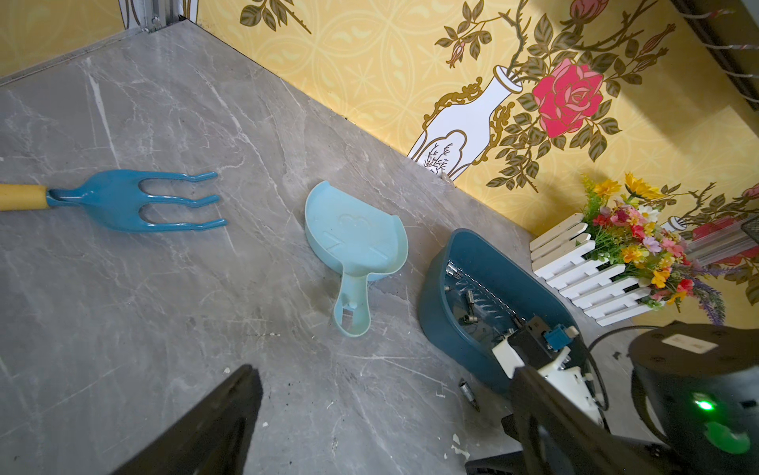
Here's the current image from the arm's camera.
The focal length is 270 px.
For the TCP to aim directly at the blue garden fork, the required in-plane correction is 23.4 centimetres left and 0.8 centimetres up.
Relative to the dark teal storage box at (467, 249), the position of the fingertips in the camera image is lower.
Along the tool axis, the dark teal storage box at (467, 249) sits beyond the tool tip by 28.8 centimetres.
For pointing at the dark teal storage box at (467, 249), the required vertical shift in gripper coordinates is down.
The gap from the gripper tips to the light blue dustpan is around 26.9 centimetres.
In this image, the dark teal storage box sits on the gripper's right.
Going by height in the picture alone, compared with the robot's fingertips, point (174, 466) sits lower.
